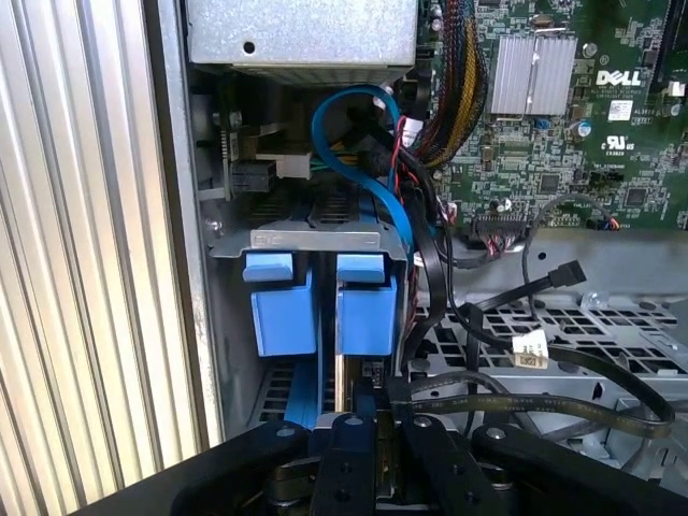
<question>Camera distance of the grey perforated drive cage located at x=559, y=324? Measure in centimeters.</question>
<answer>The grey perforated drive cage located at x=559, y=324 sits about 28 centimetres away.</answer>
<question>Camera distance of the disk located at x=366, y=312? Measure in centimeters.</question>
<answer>The disk located at x=366, y=312 sits about 15 centimetres away.</answer>
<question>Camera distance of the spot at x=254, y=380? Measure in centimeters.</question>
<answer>The spot at x=254, y=380 sits about 23 centimetres away.</answer>
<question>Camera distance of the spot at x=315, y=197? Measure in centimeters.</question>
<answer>The spot at x=315, y=197 sits about 20 centimetres away.</answer>
